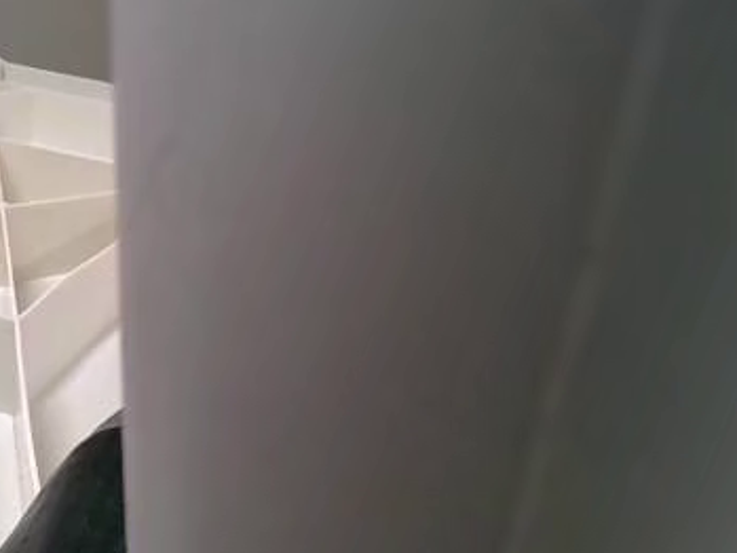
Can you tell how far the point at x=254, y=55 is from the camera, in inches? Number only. 2.0
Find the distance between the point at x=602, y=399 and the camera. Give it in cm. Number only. 5.2
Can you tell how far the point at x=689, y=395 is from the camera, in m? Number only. 0.052
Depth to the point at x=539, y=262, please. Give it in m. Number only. 0.049
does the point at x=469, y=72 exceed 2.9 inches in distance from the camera No.
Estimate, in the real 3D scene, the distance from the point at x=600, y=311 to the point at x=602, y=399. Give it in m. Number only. 0.006
